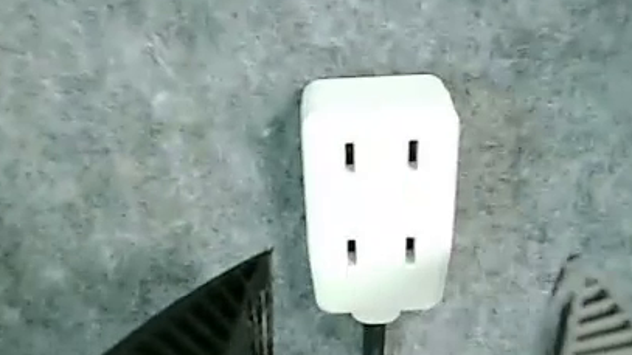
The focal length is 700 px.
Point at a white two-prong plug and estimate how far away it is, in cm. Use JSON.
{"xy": [379, 134], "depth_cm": 12.9}
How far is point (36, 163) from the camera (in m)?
0.155
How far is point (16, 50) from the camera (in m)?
0.144
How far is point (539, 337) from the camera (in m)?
0.173
